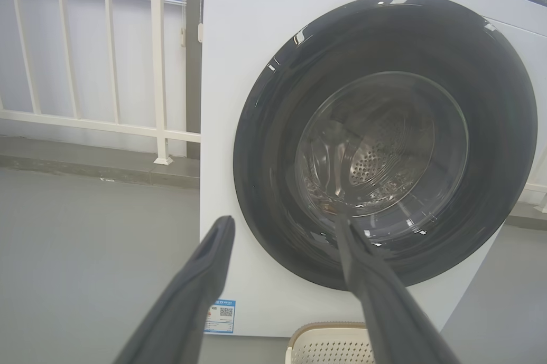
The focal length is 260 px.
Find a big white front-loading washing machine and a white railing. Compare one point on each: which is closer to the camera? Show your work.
Big white front-loading washing machine: at (380, 91), depth ≈ 39.9 cm
White railing: at (161, 133), depth ≈ 127.6 cm
Depths: 39.9 < 127.6
Closer to the camera: big white front-loading washing machine
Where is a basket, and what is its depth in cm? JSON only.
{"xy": [328, 345], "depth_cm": 53.2}
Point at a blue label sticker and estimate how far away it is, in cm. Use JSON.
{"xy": [222, 310], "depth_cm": 55.0}
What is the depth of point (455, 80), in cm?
36.9
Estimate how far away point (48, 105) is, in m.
1.183
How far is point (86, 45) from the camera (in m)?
1.086
